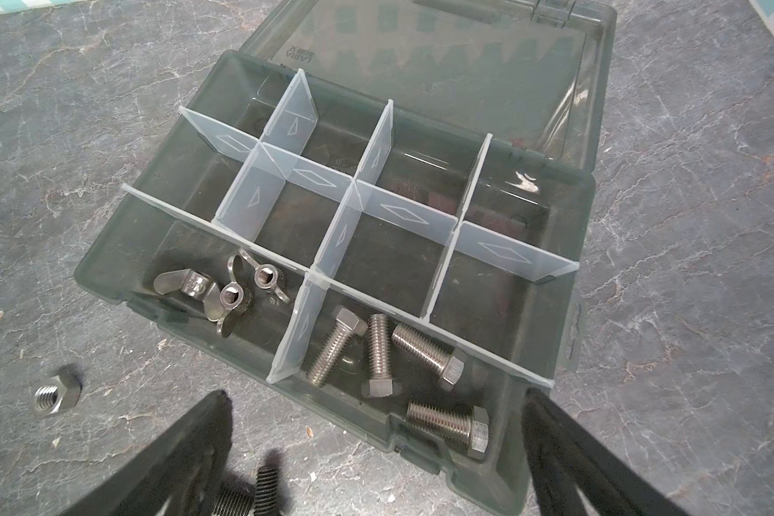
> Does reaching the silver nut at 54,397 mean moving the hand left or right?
left
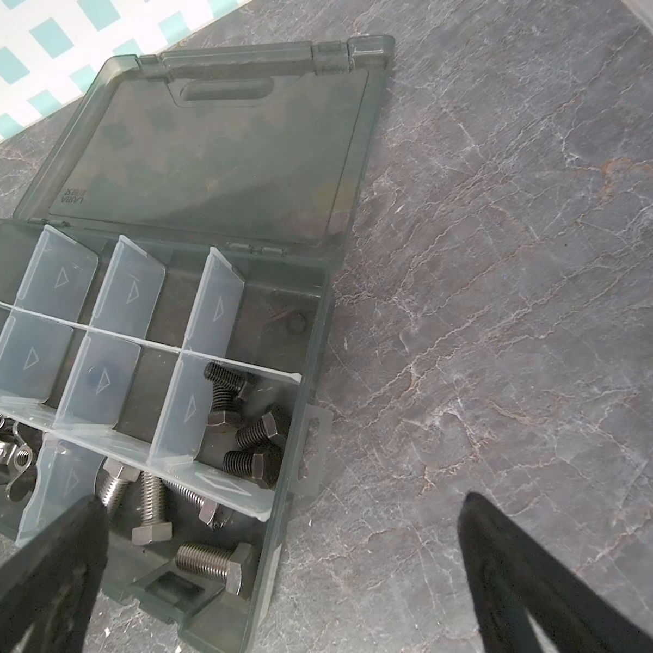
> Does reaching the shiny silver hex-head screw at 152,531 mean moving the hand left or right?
left
